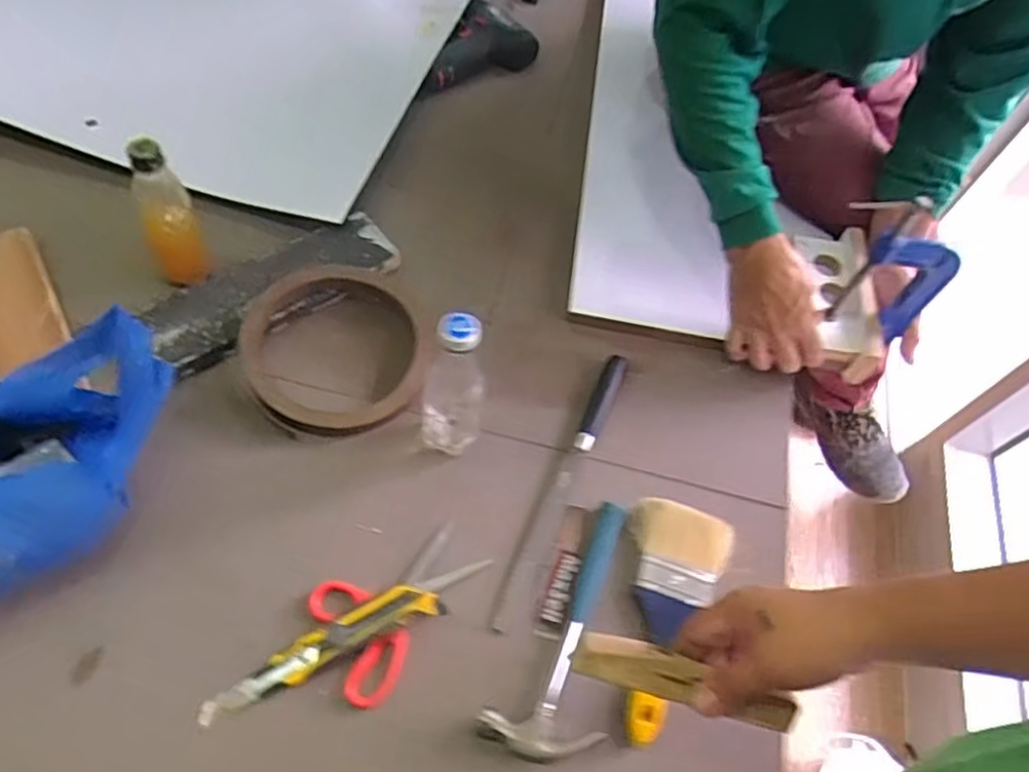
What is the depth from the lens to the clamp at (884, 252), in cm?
80.2
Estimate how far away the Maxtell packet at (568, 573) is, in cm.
70.3
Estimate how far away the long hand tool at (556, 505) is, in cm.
73.9
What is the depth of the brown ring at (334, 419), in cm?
78.9
